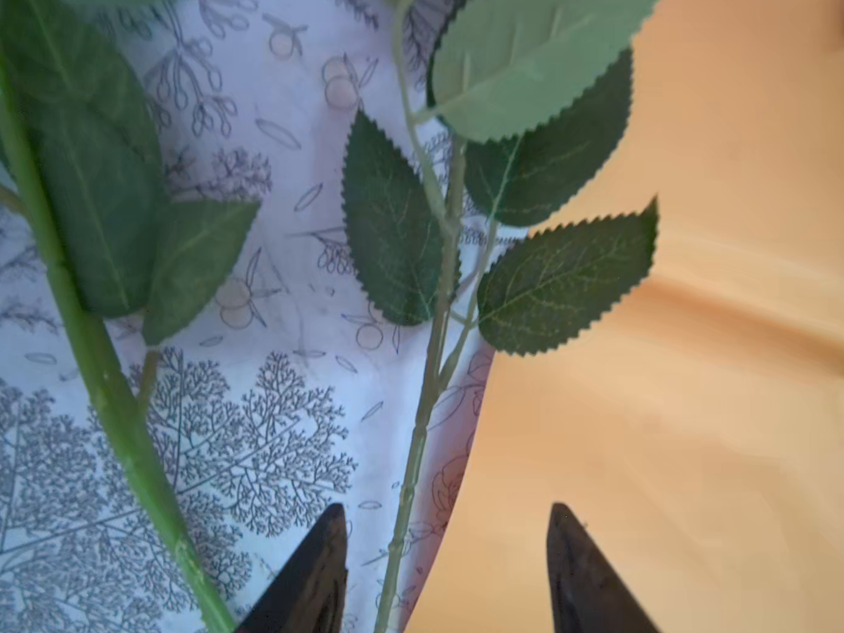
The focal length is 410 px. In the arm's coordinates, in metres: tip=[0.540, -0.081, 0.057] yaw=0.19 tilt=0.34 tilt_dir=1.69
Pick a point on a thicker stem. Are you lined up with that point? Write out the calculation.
Thicker stem: pixel (90, 337)
Going straight down, the gripper lands at: (444, 440)
Offset right in the image ≈ -0.101 m
Offset up in the image ≈ 0.036 m
Image right, in the arm's axes = (cos(yaw), sin(yaw)) = (cos(0.19), sin(0.19)) = (0.982, 0.189)
Image up, in the arm's axes = (-sin(yaw), cos(yaw)) = (-0.189, 0.982)
Move = offset right × image right + offset up × image up = -0.101 × (0.982, 0.189) + 0.036 × (-0.189, 0.982) = (-0.106, 0.016) m
New position = tip + move = (0.540, -0.081) + (-0.106, 0.016) = (0.434, -0.065) m
Length of the move = √((-0.106)² + 0.016²) = 0.107 m
Lined up (within 0.02 m)? 0.107 ≥ 0.02, so no
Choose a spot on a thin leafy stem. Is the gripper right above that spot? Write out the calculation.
Thin leafy stem: pixel (432, 351)
Going straight down, the gripper lands at: (444, 440)
Offset right in the image ≈ -0.003 m
Offset up in the image ≈ 0.029 m
Image right, in the arm's axes = (cos(yaw), sin(yaw)) = (cos(0.19), sin(0.19)) = (0.982, 0.189)
Image up, in the arm's axes = (-sin(yaw), cos(yaw)) = (-0.189, 0.982)
Move = offset right × image right + offset up × image up = -0.003 × (0.982, 0.189) + 0.029 × (-0.189, 0.982) = (-0.008, 0.028) m
New position = tip + move = (0.540, -0.081) + (-0.008, 0.028) = (0.532, -0.053) m
Length of the move = √((-0.008)² + 0.028²) = 0.029 m
Lined up (within 0.02 m)? 0.029 ≥ 0.02, so no
